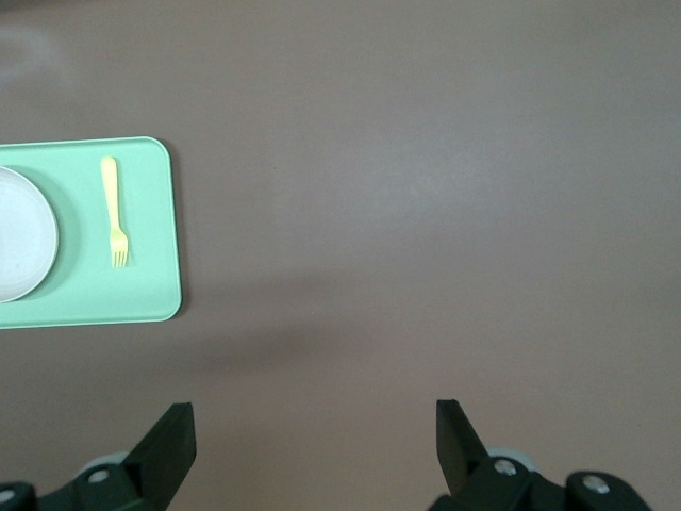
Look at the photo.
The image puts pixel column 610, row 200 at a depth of 23 inches.
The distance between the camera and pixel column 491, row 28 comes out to 22 inches.
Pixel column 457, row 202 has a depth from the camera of 23 inches.
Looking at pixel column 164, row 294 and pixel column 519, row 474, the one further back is pixel column 164, row 294.
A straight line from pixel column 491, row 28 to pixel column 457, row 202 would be 10 inches long.
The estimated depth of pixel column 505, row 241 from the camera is 23 inches.
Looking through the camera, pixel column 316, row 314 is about 24 inches away.
